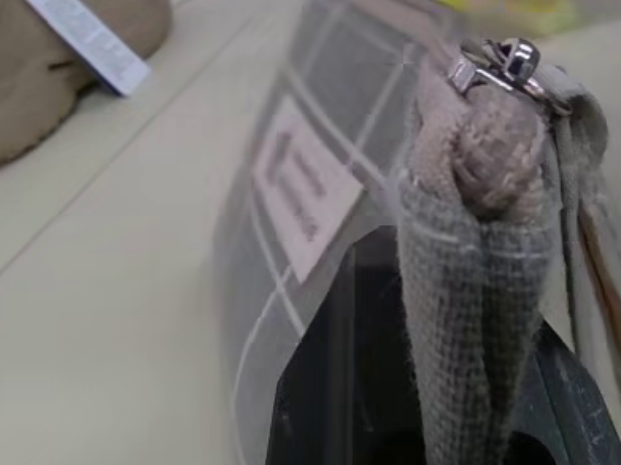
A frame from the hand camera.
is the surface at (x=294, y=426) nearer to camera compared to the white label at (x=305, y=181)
yes
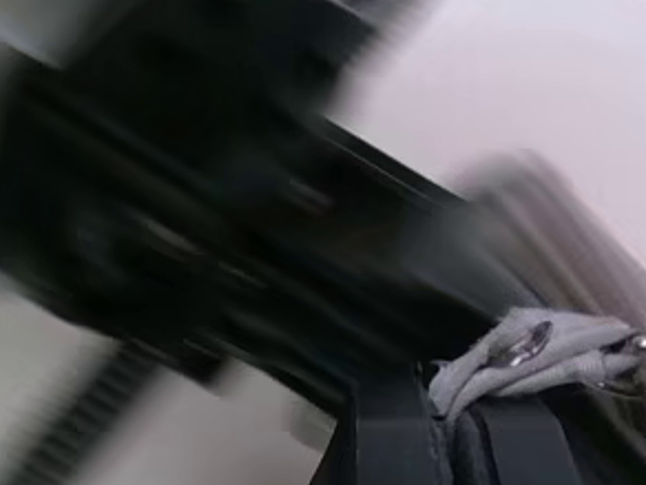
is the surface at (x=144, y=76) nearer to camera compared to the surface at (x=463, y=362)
no
